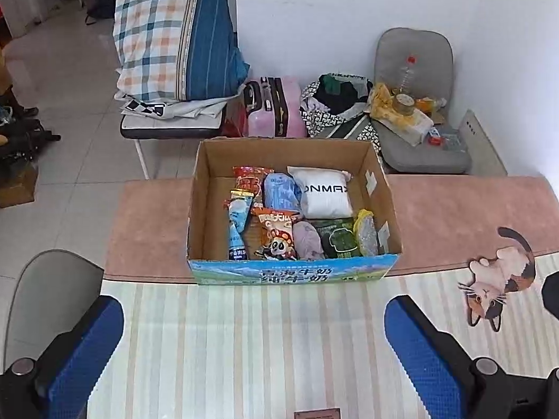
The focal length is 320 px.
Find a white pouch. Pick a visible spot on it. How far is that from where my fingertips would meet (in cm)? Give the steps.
Where the fingertips would meet: pixel (252, 286), depth ≈ 13.1 cm
White pouch: pixel (327, 192), depth ≈ 58.7 cm
Forward = object depth − fingertip depth = 58.7 − 13.1 = 45.6 cm
Right of the fingertips ≈ 13.7 cm
Down from the fingertips ≈ -5.2 cm
Distance = √(forward² + right² + down²) = √(45.6² + 13.7² + (-5.2)²) = 47.9 cm
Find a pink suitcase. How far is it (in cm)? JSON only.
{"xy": [277, 105], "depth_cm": 118.2}
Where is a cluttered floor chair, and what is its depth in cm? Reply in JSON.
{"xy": [414, 108], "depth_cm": 114.1}
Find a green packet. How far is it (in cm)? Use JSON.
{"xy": [337, 238], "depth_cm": 54.8}
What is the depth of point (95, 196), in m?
1.546
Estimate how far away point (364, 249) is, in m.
0.535
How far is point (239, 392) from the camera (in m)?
0.447
